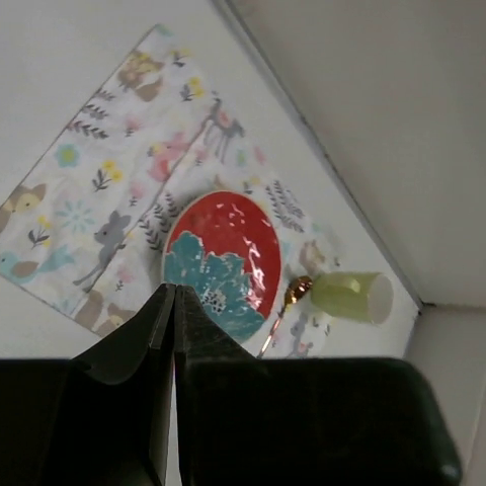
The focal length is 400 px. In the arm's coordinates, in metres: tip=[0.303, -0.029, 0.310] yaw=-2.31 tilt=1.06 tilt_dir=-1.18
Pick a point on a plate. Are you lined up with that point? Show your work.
Plate: at (222, 247)
Spot straight below the gripper: (2, 271)
Error right in the picture ≈ 0.279 m
Error up in the picture ≈ 0.024 m
Picture right, in the arm's axes = (cos(yaw), sin(yaw)) = (cos(-2.31), sin(-2.31)) = (-0.674, -0.739)
Picture up, in the arm's axes = (-sin(yaw), cos(yaw)) = (0.739, -0.674)
Move = error right * picture right + error up * picture up = 0.279 * (-0.674, -0.739) + 0.024 * (0.739, -0.674) = (-0.170, -0.222) m
Goal = tip + move = (0.303, -0.029) + (-0.170, -0.222) = (0.133, -0.251) m
Distance to move = sqrt((-0.170)^2 + (-0.222)^2) = 0.280 m
Lined up (within 0.02 m)? 0.280 >= 0.02, so no
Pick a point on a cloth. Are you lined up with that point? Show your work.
Cloth: at (157, 141)
Spot straight below the gripper: (2, 271)
Error right in the picture ≈ 0.176 m
Error up in the picture ≈ 0.155 m
Picture right, in the arm's axes = (cos(yaw), sin(yaw)) = (cos(-2.31), sin(-2.31)) = (-0.674, -0.739)
Picture up, in the arm's axes = (-sin(yaw), cos(yaw)) = (0.739, -0.674)
Move = error right * picture right + error up * picture up = 0.176 * (-0.674, -0.739) + 0.155 * (0.739, -0.674) = (-0.004, -0.235) m
Goal = tip + move = (0.303, -0.029) + (-0.004, -0.235) = (0.299, -0.264) m
Distance to move = sqrt((-0.004)^2 + (-0.235)^2) = 0.235 m
Lined up (within 0.02 m)? 0.235 >= 0.02, so no
